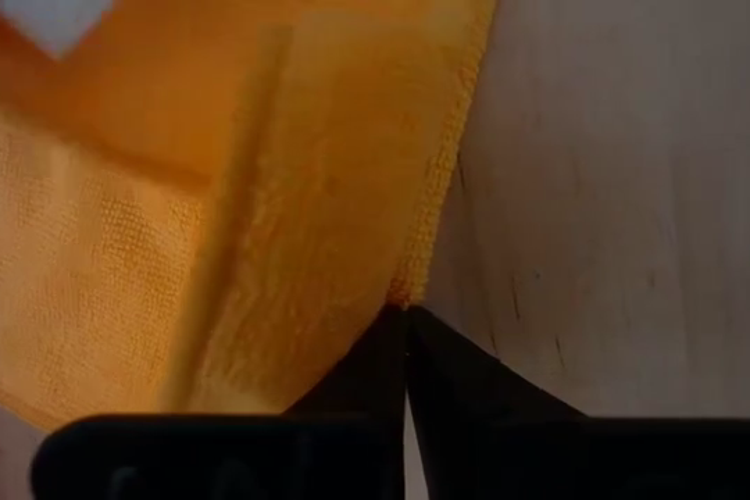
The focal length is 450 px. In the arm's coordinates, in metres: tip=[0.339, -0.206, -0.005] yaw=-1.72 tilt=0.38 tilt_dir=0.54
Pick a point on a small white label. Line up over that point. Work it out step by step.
Small white label: at (54, 21)
Going straight down, the gripper lands at: (416, 328)
Error right in the picture: about -0.103 m
Error up in the picture: about 0.086 m
Picture right, in the arm's axes = (cos(yaw), sin(yaw)) = (cos(-1.72), sin(-1.72)) = (-0.149, -0.989)
Picture up, in the arm's axes = (-sin(yaw), cos(yaw)) = (0.989, -0.149)
Move = error right * picture right + error up * picture up = -0.103 * (-0.149, -0.989) + 0.086 * (0.989, -0.149) = (0.100, 0.089) m
Goal = tip + move = (0.339, -0.206) + (0.100, 0.089) = (0.439, -0.117) m
Distance to move = sqrt(0.100^2 + 0.089^2) = 0.134 m
Lined up before the move (within 0.02 m)? 0.134 >= 0.02, so no
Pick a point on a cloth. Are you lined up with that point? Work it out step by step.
Cloth: at (188, 179)
Going straight down, the gripper lands at: (416, 328)
Error right in the picture: about -0.060 m
Error up in the picture: about 0.038 m
Picture right, in the arm's axes = (cos(yaw), sin(yaw)) = (cos(-1.72), sin(-1.72)) = (-0.149, -0.989)
Picture up, in the arm's axes = (-sin(yaw), cos(yaw)) = (0.989, -0.149)
Move = error right * picture right + error up * picture up = -0.060 * (-0.149, -0.989) + 0.038 * (0.989, -0.149) = (0.047, 0.054) m
Goal = tip + move = (0.339, -0.206) + (0.047, 0.054) = (0.386, -0.152) m
Distance to move = sqrt(0.047^2 + 0.054^2) = 0.072 m
Lined up (within 0.02 m)? 0.072 >= 0.02, so no
